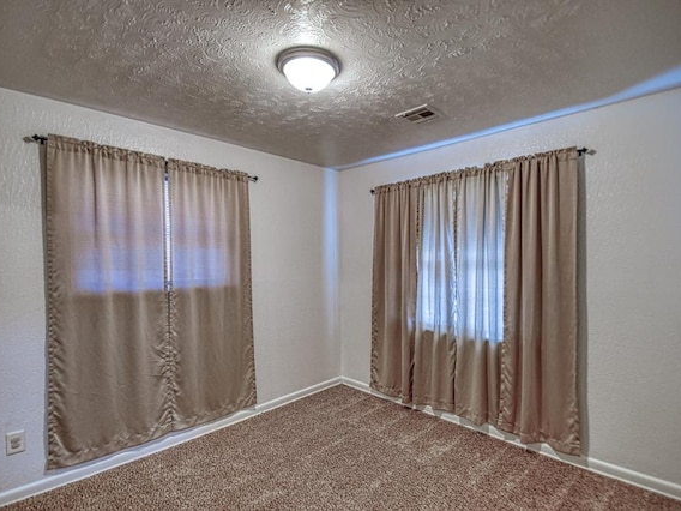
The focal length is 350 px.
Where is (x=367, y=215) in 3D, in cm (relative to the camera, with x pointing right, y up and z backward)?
(29, 43, -376)

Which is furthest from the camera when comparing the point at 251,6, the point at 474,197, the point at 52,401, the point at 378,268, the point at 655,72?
the point at 378,268

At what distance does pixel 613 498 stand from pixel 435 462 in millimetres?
1021

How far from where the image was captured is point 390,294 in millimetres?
3425

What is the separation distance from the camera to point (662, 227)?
81.7 inches

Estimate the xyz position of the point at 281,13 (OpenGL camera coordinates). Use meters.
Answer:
(-0.24, 0.97, -1.42)

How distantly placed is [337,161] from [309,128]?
969 millimetres

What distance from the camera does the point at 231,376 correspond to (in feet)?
10.0

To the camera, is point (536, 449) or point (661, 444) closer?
point (661, 444)

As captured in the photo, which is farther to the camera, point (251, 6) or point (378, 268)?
point (378, 268)

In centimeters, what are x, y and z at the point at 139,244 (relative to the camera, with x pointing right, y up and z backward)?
(-144, 8, -256)

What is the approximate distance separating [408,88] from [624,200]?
5.10 ft

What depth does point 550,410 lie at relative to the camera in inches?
94.7

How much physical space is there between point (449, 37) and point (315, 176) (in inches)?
94.7

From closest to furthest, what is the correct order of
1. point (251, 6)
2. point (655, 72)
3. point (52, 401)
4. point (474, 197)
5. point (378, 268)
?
point (251, 6) < point (655, 72) < point (52, 401) < point (474, 197) < point (378, 268)

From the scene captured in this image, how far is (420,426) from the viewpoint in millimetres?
2944

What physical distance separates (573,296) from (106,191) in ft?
10.6

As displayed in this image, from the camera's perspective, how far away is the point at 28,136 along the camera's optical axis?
2.17 meters

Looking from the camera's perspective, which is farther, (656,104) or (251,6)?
(656,104)

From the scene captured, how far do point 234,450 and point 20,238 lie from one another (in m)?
1.98

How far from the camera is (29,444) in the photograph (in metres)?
2.17

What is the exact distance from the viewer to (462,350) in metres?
2.92

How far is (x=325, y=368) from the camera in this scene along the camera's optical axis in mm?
3891
